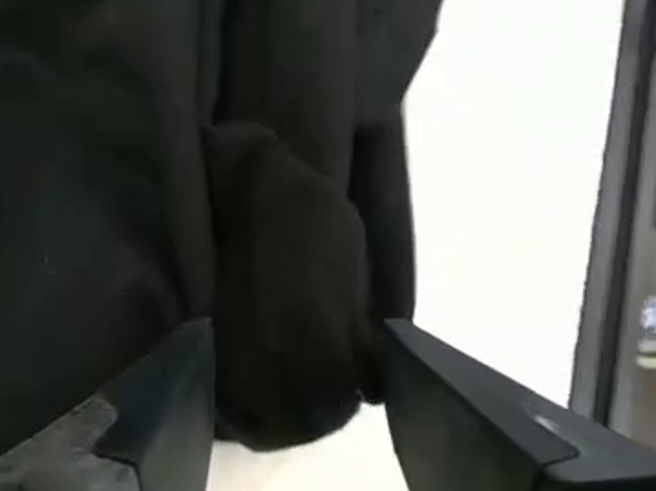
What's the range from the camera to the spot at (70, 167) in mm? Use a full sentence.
The camera depth at the spot at (70, 167) is 124 millimeters.

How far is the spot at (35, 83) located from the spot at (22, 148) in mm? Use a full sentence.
The vector from the spot at (35, 83) to the spot at (22, 148) has a length of 15 millimeters.

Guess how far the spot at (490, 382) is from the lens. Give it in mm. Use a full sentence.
In camera coordinates, the spot at (490, 382) has a depth of 81 millimeters.

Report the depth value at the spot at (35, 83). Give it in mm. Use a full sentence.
The spot at (35, 83) lies at roughly 125 millimeters from the camera.

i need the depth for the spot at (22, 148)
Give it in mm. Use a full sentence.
The picture puts the spot at (22, 148) at a depth of 123 millimeters.

